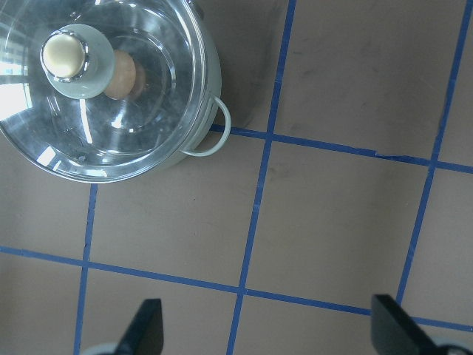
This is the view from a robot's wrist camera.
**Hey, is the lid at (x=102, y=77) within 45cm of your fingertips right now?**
yes

